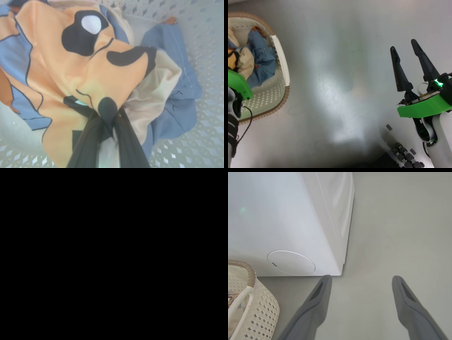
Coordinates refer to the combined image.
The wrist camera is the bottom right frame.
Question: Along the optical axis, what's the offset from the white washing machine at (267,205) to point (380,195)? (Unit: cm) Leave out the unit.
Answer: 32.0

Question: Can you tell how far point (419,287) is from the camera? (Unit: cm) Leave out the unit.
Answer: 31.8

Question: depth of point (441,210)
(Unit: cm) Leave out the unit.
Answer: 44.0

